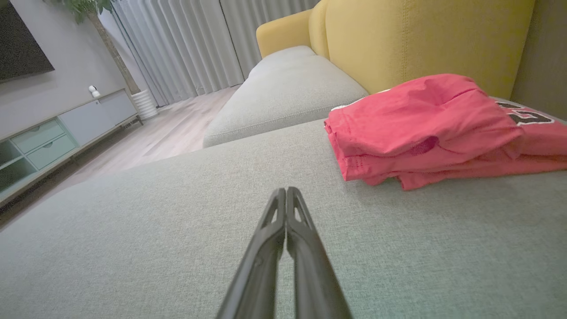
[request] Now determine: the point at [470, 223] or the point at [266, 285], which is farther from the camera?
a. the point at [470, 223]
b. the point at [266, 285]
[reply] a
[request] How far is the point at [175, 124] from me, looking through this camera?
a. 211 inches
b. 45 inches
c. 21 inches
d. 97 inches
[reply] d
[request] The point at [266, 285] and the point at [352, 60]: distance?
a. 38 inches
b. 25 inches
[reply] a
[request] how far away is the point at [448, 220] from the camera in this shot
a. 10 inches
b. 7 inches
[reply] b
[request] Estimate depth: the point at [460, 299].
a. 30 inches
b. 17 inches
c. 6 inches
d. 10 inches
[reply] c
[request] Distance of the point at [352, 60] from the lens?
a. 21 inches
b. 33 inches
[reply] b
